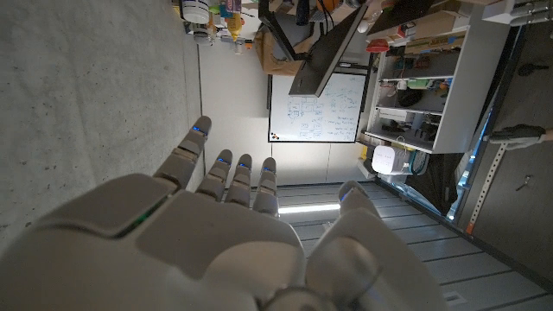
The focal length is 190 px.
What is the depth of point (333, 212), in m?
2.103
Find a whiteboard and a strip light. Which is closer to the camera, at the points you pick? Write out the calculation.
Whiteboard: at (308, 119), depth: about 233.2 cm
Strip light: at (333, 206), depth: about 210.5 cm
Comparison: 210.5 < 233.2
Closer to the camera: strip light
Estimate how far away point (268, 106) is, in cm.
220.1
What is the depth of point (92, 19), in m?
0.477
